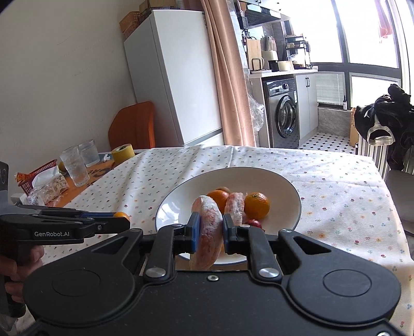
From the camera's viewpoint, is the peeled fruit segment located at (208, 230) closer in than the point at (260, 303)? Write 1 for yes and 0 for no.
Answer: 0
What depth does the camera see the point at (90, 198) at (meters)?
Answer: about 0.435 meters
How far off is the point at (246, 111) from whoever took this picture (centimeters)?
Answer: about 133.0 centimeters
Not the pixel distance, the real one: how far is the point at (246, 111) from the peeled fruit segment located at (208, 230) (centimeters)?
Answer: about 132.0 centimeters
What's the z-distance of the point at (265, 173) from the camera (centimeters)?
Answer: about 32.4 centimeters
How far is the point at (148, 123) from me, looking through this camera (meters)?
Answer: about 1.142 meters
